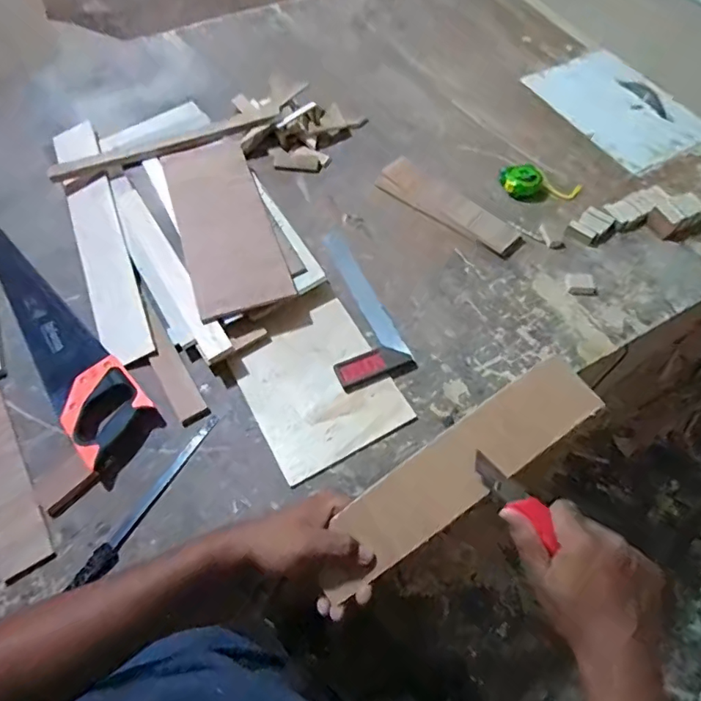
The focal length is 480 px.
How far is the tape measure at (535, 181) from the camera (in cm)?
96.5
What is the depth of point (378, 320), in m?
0.800
